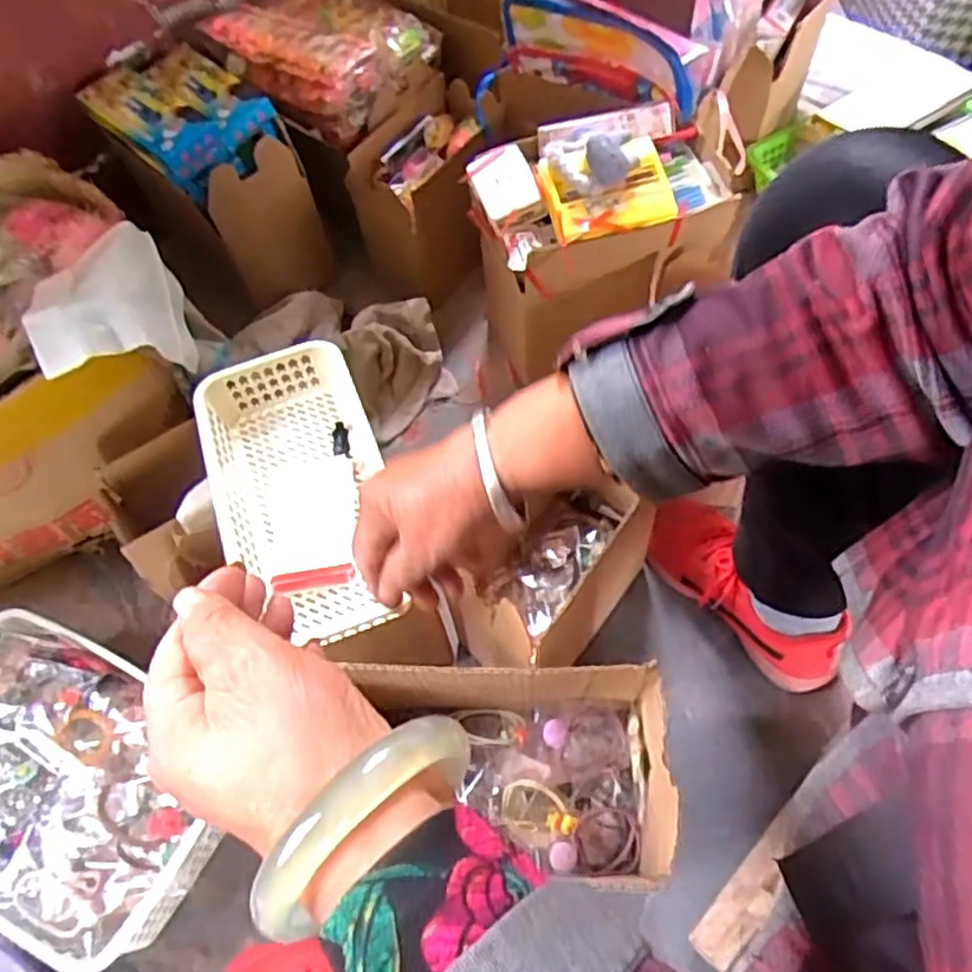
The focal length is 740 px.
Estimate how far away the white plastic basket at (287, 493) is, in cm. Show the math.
Edges: (269, 353), (336, 642)
Physical size ≈ 24.3 cm
Size in pixels = √((336 - 269)² + (642 - 353)²) = 297 px
Distance from the camera = focal length · physical size / size in pixels = 740 · 24.3 / 297 = 60.5 cm
